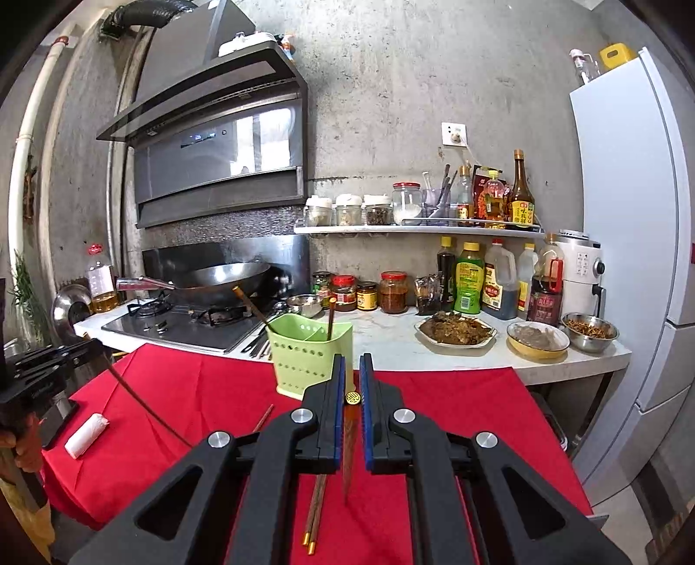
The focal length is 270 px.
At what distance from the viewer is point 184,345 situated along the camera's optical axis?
2.097 ft

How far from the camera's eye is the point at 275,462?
0.053m

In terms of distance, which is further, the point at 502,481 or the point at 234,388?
the point at 234,388

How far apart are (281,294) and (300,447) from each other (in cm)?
97.9

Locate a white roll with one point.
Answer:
(85,435)

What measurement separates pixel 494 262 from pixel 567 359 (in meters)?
0.409

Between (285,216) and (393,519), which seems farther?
(285,216)

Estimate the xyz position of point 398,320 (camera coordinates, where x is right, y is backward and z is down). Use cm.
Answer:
(15.0, -82.9, 7.3)

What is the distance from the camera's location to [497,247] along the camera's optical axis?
79.1 cm

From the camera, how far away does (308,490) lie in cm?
27.2

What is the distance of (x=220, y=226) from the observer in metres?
0.968

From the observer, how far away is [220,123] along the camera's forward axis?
0.776 m

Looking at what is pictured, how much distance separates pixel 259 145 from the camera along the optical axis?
2.618 feet

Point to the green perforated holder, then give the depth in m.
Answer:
(304,357), 0.426 m

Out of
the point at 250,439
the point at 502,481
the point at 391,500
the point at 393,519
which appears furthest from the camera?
the point at 391,500

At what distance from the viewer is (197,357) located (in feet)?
1.942

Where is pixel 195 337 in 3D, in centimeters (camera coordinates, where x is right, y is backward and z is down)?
(-45.6, -68.8, 11.7)

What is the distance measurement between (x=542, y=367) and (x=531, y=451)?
29.2cm

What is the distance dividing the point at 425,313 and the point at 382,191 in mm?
432
